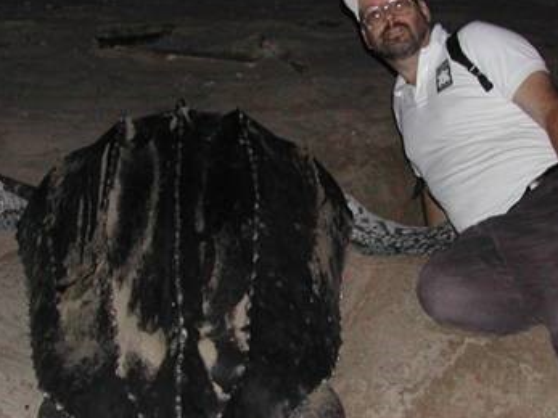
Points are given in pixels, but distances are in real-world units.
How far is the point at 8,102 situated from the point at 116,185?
6.34 ft

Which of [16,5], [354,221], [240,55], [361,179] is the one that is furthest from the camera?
[16,5]

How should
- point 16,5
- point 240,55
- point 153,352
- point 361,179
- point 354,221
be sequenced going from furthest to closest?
1. point 16,5
2. point 240,55
3. point 361,179
4. point 354,221
5. point 153,352

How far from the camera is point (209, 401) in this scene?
1.97 m

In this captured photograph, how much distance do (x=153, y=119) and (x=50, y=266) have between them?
63cm

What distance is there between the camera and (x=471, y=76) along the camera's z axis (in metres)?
2.86

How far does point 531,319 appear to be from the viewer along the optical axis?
2.57 meters

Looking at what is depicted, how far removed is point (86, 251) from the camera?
95.4 inches

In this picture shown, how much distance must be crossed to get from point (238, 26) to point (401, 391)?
345 centimetres

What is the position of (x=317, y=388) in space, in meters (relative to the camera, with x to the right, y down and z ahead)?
(0.10, 0.46, 2.21)

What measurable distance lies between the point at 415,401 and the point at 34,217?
51.3 inches

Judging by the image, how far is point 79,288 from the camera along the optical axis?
233 centimetres

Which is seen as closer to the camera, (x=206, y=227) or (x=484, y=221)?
(x=206, y=227)

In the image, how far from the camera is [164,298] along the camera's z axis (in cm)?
215

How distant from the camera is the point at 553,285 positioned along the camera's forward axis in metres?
2.42

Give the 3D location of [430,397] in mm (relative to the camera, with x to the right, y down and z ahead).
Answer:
(427, 535, 2440)

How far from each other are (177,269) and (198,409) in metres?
0.38

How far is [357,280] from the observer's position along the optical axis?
2973 millimetres

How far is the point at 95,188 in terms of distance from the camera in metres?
2.59

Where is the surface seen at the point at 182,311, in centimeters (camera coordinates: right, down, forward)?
(-23, 24, 210)

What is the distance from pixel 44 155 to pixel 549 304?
7.22ft

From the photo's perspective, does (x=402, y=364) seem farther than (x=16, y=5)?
No
